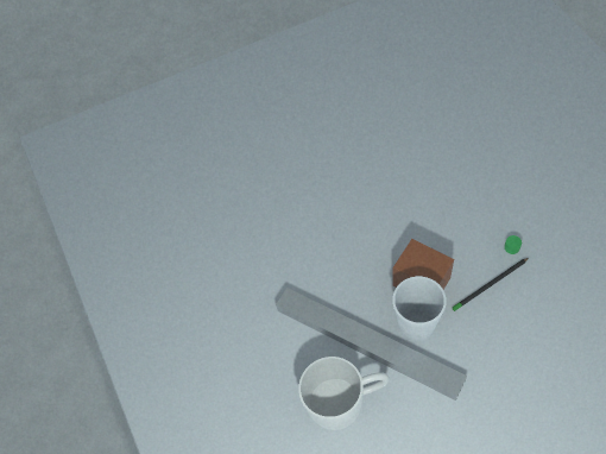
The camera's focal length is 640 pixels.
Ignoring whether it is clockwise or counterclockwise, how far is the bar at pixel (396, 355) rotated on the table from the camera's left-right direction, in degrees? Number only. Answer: 31
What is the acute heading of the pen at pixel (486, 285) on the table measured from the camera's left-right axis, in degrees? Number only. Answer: 32
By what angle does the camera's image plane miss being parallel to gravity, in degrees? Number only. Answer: 58
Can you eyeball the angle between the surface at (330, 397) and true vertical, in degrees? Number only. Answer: 90
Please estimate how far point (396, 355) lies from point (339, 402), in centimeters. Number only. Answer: 10.0
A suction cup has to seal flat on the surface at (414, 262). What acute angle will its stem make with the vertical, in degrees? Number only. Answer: 0
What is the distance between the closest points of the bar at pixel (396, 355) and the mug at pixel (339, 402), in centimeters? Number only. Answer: 2.8
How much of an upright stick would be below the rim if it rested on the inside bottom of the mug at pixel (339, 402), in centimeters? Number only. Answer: 7.0
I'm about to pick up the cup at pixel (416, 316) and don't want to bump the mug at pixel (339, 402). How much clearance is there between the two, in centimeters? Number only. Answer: 6.7
